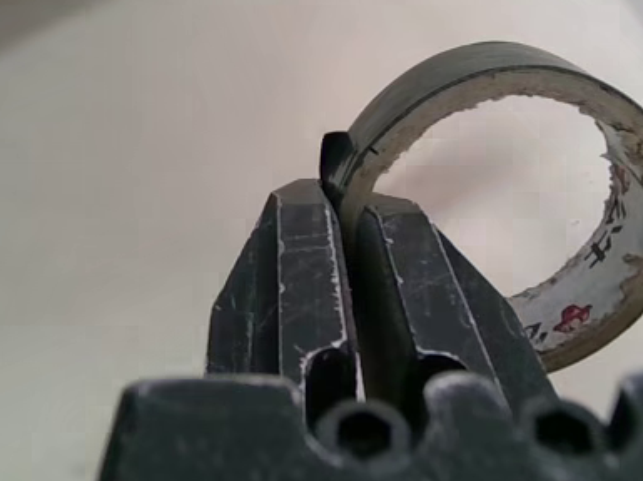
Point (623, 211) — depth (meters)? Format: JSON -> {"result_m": 0.104}
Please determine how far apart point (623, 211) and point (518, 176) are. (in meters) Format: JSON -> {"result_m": 0.038}
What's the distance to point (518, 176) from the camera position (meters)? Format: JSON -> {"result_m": 0.141}
